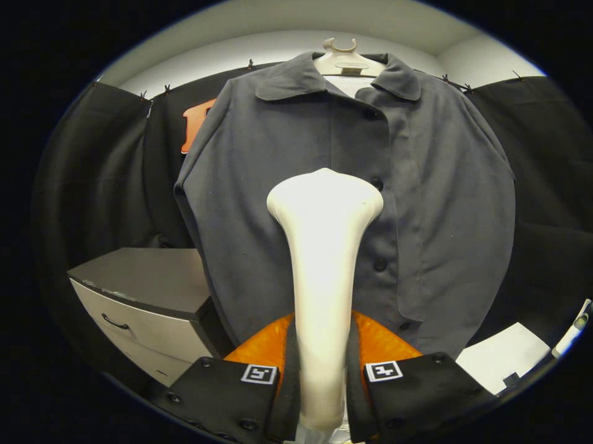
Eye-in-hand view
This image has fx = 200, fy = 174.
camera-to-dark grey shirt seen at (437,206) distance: 19.5 centimeters
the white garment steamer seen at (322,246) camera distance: 11.8 centimeters
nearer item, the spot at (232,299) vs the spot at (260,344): the spot at (260,344)
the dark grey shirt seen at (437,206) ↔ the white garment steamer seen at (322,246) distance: 17.1 centimeters
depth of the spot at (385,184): 19.9 centimeters
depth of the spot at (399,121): 19.6 centimeters
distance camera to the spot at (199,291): 26.4 centimeters
